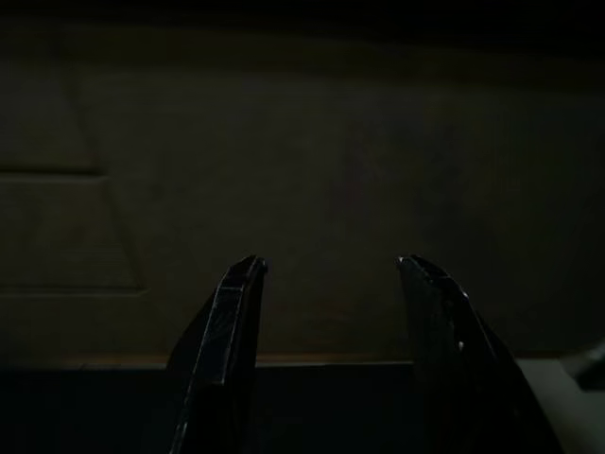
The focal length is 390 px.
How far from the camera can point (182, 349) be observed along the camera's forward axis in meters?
0.072

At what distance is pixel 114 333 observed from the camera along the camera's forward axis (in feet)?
2.501

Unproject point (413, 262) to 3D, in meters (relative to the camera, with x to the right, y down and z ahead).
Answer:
(0.030, 0.011, 0.105)

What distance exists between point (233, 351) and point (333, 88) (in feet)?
1.295

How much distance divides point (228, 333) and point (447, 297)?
4.7 centimetres

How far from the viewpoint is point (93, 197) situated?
509 millimetres

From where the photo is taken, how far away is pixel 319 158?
19.30 inches

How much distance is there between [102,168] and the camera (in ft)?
1.572

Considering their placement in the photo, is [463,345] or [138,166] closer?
[463,345]

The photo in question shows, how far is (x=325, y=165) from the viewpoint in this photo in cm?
50.0

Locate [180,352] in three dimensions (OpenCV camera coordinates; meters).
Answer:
(-0.023, 0.024, 0.072)

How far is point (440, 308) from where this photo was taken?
8.2cm

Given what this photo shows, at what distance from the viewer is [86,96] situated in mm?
413

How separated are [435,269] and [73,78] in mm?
435

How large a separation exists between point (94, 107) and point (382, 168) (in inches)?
13.77

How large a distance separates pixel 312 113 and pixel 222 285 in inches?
15.13

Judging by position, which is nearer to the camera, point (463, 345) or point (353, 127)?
point (463, 345)

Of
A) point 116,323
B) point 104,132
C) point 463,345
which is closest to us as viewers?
point 463,345

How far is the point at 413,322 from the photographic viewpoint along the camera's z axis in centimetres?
10.0

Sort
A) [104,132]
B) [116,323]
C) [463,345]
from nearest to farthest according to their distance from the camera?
1. [463,345]
2. [104,132]
3. [116,323]

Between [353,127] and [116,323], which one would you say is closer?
[353,127]

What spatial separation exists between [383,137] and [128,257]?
0.423m

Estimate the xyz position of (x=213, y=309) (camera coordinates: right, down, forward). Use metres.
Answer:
(-0.019, 0.018, 0.080)
